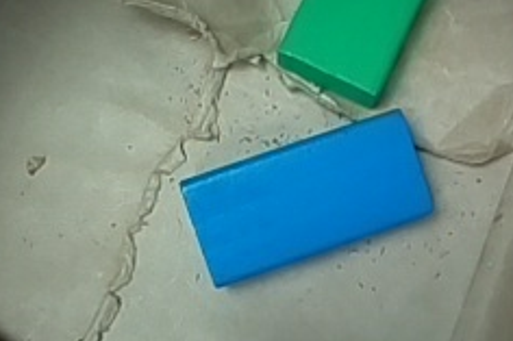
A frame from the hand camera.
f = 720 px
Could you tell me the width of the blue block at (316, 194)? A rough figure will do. 3 cm
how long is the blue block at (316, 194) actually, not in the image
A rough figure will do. 6 cm
